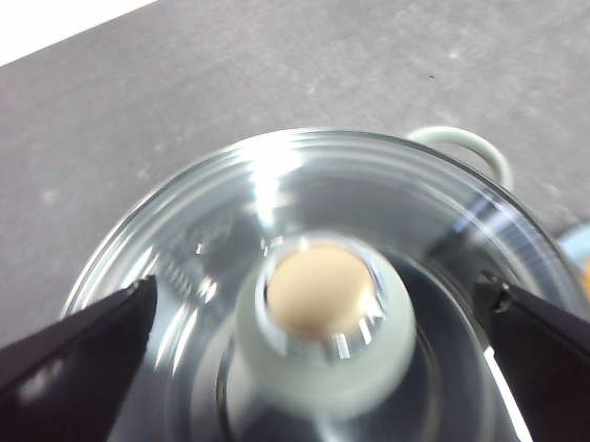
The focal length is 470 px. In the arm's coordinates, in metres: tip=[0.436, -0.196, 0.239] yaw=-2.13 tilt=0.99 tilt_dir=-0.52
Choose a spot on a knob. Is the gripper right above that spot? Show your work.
Knob: pixel (323, 318)
Going straight down, the gripper lands at: (325, 330)
Error right in the picture ≈ 0.000 m
Error up in the picture ≈ 0.004 m
Picture right, in the arm's axes = (cos(yaw), sin(yaw)) = (cos(-2.13), sin(-2.13)) = (-0.531, -0.848)
Picture up, in the arm's axes = (-sin(yaw), cos(yaw)) = (0.848, -0.531)
Move = error right · picture right + error up · picture up = 0.000 · (-0.531, -0.848) + 0.004 · (0.848, -0.531) = (0.003, -0.002) m
Goal = tip + move = (0.436, -0.196) + (0.003, -0.002) = (0.439, -0.198) m
Length of the move = √(0.003² + (-0.002)²) = 0.004 m
Lined up (within 0.02 m)? 0.004 < 0.02, so yes
